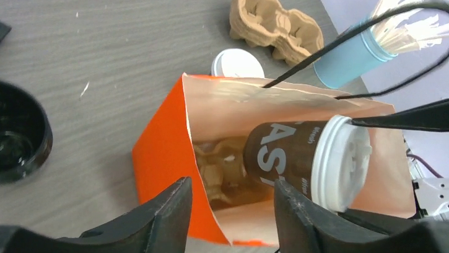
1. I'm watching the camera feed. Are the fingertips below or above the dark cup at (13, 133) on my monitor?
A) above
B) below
B) below
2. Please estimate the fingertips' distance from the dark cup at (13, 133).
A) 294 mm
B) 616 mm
A) 294 mm
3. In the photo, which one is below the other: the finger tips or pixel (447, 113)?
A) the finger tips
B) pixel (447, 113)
A) the finger tips
